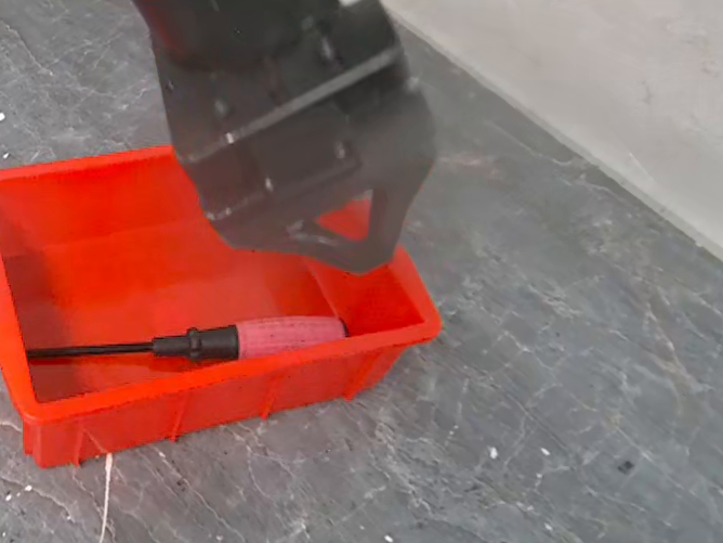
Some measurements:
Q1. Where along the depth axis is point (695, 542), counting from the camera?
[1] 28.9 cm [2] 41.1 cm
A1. 2

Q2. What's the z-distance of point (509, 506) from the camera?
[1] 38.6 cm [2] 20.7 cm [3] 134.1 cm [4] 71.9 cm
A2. 1

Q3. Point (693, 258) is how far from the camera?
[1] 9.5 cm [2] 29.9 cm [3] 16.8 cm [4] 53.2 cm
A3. 4

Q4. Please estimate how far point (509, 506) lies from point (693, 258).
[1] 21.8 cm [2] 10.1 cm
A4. 1

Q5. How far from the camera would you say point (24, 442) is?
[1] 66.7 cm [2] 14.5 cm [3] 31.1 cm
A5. 3

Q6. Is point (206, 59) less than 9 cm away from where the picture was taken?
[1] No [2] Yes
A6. 1

